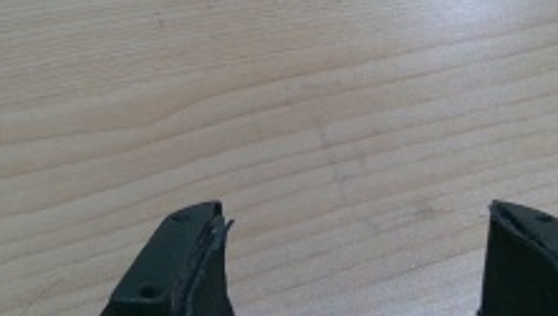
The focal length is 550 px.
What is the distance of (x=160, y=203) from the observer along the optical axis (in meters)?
0.157

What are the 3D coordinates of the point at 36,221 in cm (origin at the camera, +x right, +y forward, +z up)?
(-6.8, 15.4, -1.8)

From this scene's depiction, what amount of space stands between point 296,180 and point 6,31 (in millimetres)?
120

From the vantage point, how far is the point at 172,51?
0.635 feet

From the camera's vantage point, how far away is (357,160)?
0.165m

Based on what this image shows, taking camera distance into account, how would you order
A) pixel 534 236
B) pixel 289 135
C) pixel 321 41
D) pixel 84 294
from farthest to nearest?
pixel 321 41 → pixel 289 135 → pixel 84 294 → pixel 534 236

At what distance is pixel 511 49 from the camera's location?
192 mm

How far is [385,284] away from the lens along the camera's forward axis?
140 mm

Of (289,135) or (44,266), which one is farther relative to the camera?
(289,135)

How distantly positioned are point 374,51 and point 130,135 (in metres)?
0.087

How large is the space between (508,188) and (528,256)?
0.264ft

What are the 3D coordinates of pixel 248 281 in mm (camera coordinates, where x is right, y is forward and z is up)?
(-8, 142, -32)

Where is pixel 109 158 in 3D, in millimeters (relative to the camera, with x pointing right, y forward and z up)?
(-51, 167, 0)

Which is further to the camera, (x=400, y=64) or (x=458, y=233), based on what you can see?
(x=400, y=64)

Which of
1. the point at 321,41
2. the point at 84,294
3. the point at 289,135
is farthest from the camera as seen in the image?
the point at 321,41

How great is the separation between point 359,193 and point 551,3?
0.114 m

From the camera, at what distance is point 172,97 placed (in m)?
0.181

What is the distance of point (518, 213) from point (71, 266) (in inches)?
4.41

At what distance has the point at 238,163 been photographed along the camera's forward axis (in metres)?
0.165

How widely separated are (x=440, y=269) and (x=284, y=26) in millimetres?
104

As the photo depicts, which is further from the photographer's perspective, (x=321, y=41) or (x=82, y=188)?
(x=321, y=41)

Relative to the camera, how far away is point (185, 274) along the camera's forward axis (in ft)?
0.255

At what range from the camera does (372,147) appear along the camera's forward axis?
0.167 metres
